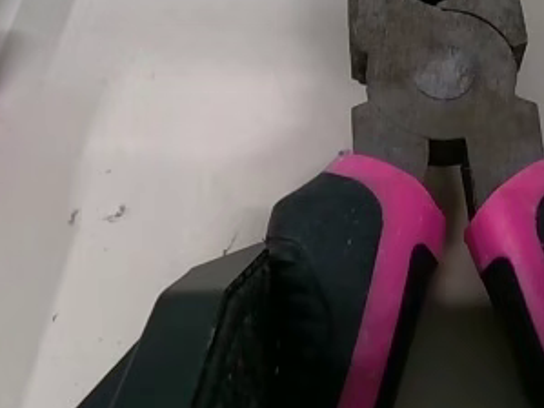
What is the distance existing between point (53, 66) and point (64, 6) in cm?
1.3

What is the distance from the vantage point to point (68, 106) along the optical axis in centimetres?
12.5

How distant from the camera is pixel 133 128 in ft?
0.398

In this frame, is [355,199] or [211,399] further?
[355,199]

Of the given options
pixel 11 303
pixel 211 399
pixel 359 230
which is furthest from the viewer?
pixel 11 303

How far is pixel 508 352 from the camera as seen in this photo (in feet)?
0.311

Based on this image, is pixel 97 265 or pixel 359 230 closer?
pixel 359 230

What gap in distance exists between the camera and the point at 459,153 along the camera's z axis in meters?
0.102

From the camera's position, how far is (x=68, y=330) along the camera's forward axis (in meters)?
0.108

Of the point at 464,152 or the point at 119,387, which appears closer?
the point at 119,387

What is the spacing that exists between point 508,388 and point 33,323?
0.068 meters

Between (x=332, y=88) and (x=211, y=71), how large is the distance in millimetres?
21

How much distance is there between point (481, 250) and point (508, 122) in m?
0.023

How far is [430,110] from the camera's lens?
10.1cm

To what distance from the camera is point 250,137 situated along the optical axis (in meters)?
0.116

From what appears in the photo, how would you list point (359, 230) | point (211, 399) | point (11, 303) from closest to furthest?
point (211, 399), point (359, 230), point (11, 303)

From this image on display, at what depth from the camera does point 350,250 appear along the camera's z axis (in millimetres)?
88

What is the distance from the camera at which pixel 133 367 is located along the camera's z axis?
0.226 ft

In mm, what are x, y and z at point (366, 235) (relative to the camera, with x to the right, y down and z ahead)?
(12, 4, 89)

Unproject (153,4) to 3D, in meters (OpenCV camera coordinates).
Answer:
(-0.021, -0.035, 0.131)

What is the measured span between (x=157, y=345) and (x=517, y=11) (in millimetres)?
75

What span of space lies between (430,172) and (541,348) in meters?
0.038

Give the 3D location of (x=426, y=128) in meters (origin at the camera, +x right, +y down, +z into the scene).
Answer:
(0.022, -0.011, 0.100)
